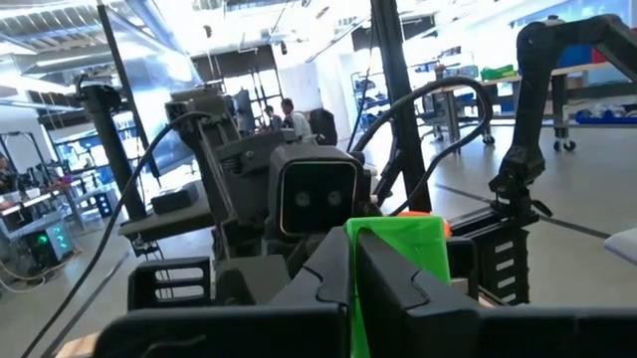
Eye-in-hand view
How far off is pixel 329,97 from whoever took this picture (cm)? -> Approximately 535.2 cm
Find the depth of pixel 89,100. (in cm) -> Approximately 87.1 cm
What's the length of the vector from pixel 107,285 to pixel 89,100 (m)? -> Approximately 2.893 m
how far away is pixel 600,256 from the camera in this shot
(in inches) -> Approximately 71.5 in
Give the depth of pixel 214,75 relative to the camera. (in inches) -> Approximately 202.0 in
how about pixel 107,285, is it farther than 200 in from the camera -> No
